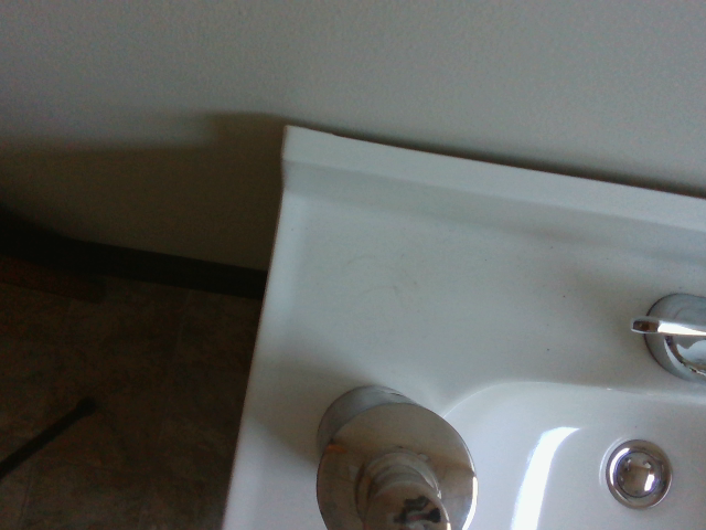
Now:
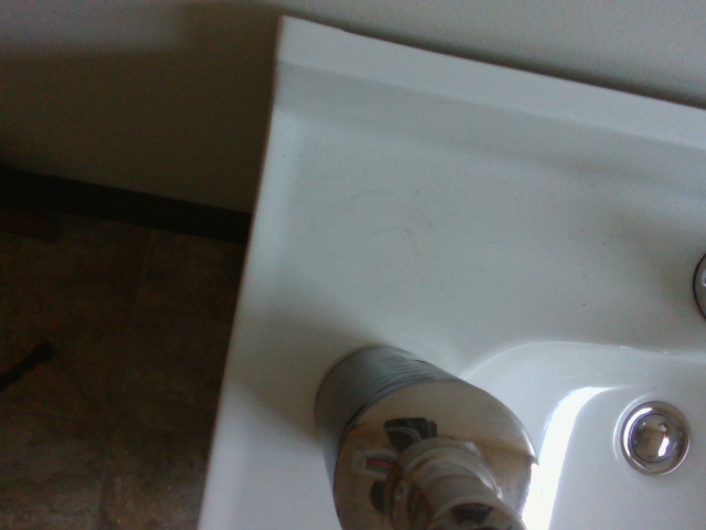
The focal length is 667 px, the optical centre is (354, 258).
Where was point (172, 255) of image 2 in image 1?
[206, 313]
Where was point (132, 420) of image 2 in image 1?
[168, 471]
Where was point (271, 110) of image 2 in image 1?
[281, 193]
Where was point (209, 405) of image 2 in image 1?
hidden
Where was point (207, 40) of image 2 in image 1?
[231, 137]
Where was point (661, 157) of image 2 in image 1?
[601, 225]
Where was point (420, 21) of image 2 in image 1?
[395, 123]
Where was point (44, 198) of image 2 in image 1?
[90, 262]
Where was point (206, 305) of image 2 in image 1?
[238, 359]
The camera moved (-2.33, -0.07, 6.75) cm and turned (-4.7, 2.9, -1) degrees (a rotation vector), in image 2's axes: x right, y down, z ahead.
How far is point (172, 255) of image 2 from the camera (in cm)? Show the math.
Match in image 1: (206, 313)
Lens distortion: small
Without the rotation = (206, 313) rotated by (4.7, -2.9, 1) degrees = (170, 256)
Disparity in x = 170 - 172 = -2 px, too small to triangulate
Depth ≈ 120.7 cm
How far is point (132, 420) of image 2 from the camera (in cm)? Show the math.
Match in image 1: (168, 471)
Lens distortion: small
Without the rotation = (168, 471) rotated by (4.7, -2.9, 1) degrees = (132, 411)
Disparity in y = 411 - 420 = -9 px, too small to triangulate
Depth ≈ 118.1 cm
